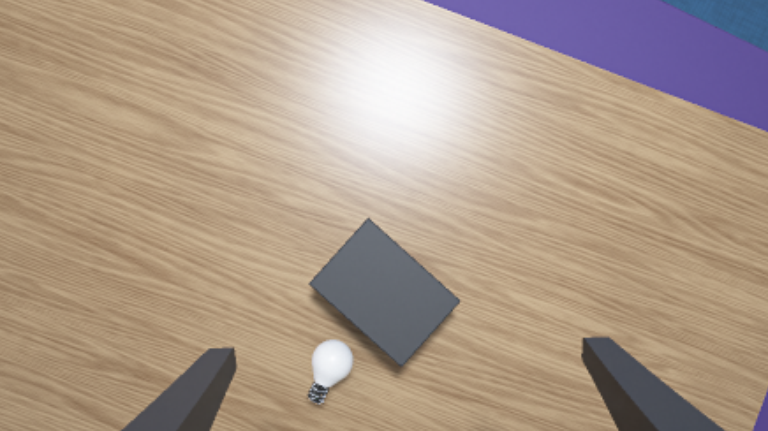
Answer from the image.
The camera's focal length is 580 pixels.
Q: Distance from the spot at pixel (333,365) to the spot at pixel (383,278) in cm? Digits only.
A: 6.4
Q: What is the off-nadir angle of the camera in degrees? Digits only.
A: 1
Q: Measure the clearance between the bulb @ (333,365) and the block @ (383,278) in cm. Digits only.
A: 1.7
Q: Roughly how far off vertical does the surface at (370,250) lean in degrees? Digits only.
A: 90
